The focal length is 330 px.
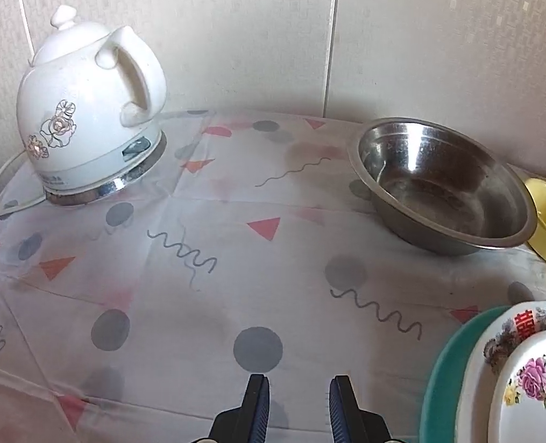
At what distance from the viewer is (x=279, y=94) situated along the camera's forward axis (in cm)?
40.2

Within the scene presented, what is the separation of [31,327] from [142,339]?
0.10 meters

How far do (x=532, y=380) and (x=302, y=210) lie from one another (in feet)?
0.74

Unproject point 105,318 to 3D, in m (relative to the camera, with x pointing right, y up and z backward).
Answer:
(-0.121, -0.062, -0.207)

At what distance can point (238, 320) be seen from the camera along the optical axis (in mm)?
207

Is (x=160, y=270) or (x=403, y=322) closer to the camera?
(x=403, y=322)

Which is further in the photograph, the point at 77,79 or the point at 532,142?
the point at 532,142

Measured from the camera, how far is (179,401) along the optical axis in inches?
6.58

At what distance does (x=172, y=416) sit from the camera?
16.0 centimetres

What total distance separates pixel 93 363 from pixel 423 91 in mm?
445

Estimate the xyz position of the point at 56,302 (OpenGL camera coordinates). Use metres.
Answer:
(-0.173, -0.053, -0.216)

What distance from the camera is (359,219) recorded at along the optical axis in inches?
10.78

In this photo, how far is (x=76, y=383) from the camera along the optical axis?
0.17 meters

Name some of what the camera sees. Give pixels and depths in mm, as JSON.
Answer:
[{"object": "teal plate", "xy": [442, 396], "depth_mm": 154}, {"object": "white kettle", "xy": [90, 106], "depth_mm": 250}]

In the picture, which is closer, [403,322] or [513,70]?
[403,322]

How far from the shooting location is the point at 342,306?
0.21m

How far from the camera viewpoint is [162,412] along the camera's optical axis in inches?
6.37

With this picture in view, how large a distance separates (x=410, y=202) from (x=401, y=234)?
0.178 feet
